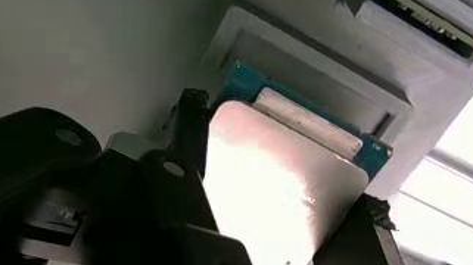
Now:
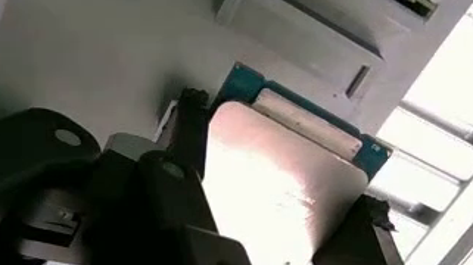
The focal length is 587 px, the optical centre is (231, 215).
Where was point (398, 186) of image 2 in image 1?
[423, 243]
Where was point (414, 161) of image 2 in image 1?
[444, 217]
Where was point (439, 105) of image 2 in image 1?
out of view
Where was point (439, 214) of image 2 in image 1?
out of view
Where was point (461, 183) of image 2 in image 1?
out of view
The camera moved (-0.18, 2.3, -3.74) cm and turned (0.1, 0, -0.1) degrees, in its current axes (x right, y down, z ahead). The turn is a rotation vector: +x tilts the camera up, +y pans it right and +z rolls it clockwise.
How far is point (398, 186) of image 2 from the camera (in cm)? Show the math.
In image 1: (423, 243)
Lens distortion: small
With the camera's turn undone = (423, 243) rotated by (-0.1, 0, 0.1) degrees = (423, 244)
Parallax in y = 244 - 186 = 58 px
Pixels from centre = 244 - 215 = 29 px
Depth = (focal length × move down - pixels from centre × move ahead) / parallax = (587 × 2.3 - 29 × (-3.74)) / 58 = (1350.1 - (-108.46)) / 58 = 1458.56 / 58 = 25.1 cm
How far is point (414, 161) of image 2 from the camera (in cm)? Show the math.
In image 1: (444, 217)
Lens distortion: small
With the camera's turn undone = (444, 217) rotated by (-0.1, 0, 0.1) degrees = (444, 218)
Parallax in y = 218 - 161 = 57 px
Pixels from centre = 218 - 215 = 3 px
Depth = (focal length × move down - pixels from centre × move ahead) / parallax = (587 × 2.3 - 3 × (-3.74)) / 57 = (1350.1 - (-11.22)) / 57 = 1361.32 / 57 = 23.9 cm
